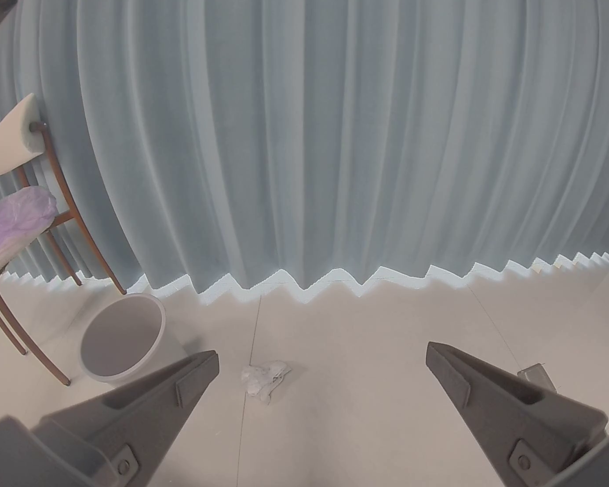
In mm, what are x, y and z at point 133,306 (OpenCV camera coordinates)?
(-431, 155, 493)

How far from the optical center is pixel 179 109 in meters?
0.51

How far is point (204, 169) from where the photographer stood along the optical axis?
617mm

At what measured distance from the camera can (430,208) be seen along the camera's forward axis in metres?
0.61

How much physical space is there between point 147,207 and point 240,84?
1.607 ft

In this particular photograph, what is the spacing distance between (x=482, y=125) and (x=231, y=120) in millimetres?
639

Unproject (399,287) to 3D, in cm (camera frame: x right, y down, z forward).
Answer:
(34.2, 16.0, 77.2)

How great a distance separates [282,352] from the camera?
2.012 ft

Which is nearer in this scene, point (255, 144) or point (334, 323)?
point (255, 144)

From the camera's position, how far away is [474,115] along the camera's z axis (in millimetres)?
432

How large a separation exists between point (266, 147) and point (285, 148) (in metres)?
0.07

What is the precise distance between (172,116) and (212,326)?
2.045 ft

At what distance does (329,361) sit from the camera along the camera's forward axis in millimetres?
581

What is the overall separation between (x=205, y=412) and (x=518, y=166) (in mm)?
1105

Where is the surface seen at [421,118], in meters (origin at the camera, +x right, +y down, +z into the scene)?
(0.286, -0.317, 0.481)

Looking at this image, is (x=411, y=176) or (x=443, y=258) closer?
(x=411, y=176)

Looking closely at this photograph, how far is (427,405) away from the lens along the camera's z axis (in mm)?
440

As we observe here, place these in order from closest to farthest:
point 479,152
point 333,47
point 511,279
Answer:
point 333,47 < point 479,152 < point 511,279

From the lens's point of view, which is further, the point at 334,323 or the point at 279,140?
the point at 334,323

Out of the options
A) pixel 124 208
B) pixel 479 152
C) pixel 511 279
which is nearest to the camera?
pixel 479 152

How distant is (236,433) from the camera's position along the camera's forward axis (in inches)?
17.14

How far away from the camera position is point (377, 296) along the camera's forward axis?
751mm

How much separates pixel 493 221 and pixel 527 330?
39.9 centimetres
